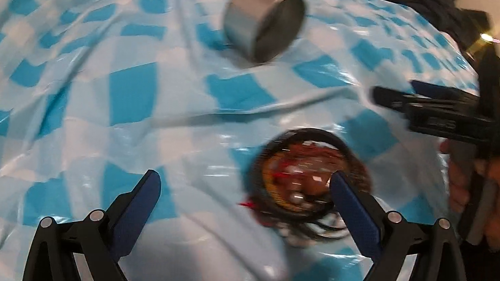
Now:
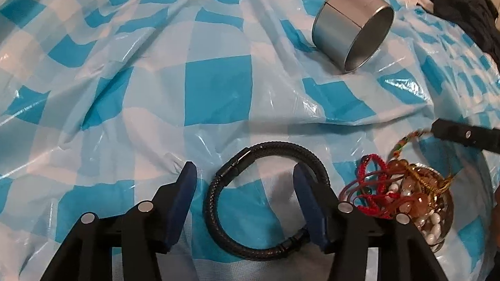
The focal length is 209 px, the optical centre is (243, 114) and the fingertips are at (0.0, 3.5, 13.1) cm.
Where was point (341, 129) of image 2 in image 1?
[243, 117]
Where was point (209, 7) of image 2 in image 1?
[136, 20]
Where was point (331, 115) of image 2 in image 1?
[228, 106]
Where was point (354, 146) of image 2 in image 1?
[255, 132]
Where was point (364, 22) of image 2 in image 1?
[262, 16]
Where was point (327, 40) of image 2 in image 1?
[236, 36]
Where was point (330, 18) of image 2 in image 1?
[234, 16]
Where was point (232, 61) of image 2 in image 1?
[144, 68]
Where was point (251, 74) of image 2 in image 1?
[156, 78]
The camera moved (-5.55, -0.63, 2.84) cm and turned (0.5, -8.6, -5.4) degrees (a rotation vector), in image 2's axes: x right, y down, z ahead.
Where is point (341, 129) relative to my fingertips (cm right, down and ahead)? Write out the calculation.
In image 1: (243, 117)
Lens distortion: too large to triangulate
Estimated depth ≈ 16.2 cm
Right of the camera ≈ 8.3 cm
Down from the camera ≈ 1.3 cm
From the fingertips = (right, down, depth) - fingertips = (8.3, 1.3, 16.2) - (0.0, 3.5, 13.1) = (8.3, -2.2, 3.1) cm
Between the fingers? no
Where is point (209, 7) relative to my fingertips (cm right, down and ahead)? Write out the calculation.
In image 1: (136, 20)
Lens distortion: too large to triangulate
Estimated depth ≈ 23.4 cm
Right of the camera ≈ -4.3 cm
Down from the camera ≈ -13.4 cm
From the fingertips = (right, down, depth) - fingertips = (-4.3, -13.4, 23.4) - (0.0, 3.5, 13.1) = (-4.3, -16.9, 10.3) cm
Between the fingers? no
